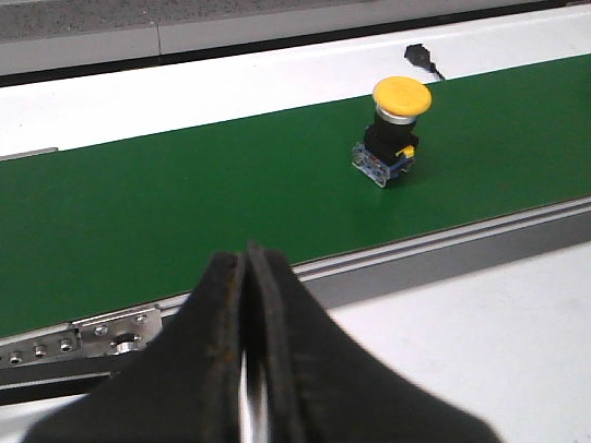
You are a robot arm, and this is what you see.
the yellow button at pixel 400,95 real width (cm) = 3.6
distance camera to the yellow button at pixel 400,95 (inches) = 14.1
